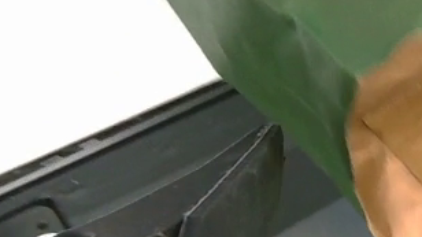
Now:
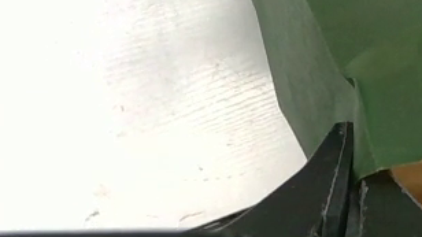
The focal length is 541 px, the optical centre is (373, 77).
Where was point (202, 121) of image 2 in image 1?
[63, 21]
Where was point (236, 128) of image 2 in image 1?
[105, 27]
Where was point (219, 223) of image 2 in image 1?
[97, 135]
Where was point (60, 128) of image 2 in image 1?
out of view
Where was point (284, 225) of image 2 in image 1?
on the gripper
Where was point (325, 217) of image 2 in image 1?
on the gripper
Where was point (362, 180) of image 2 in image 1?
on the gripper
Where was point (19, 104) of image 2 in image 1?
out of view
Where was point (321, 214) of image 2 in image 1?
on the gripper
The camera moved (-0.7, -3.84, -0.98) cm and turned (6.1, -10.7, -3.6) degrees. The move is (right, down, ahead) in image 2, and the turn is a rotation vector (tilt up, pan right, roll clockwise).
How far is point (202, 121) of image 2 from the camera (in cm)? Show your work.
Same point in image 1: (63, 21)
Lens distortion: too large to triangulate
Estimated depth ≈ 37.2 cm
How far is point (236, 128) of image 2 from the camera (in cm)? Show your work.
Same point in image 1: (105, 27)
Lens distortion: small
Without the rotation = (105, 27) rotated by (-6.1, 10.7, 3.6) degrees = (224, 74)
Parallax in y = 74 − 128 = -54 px
Pixels from centre = 74 − 77 = -3 px
Depth = (focal length × move down − pixels from centre × move ahead) ÷ parallax = (541 × (-3.84) − (-3) × (-0.98)) ÷ (-54) = (-2077.44 − 2.94) ÷ (-54) = -2080.38 ÷ (-54) = 38.5 cm
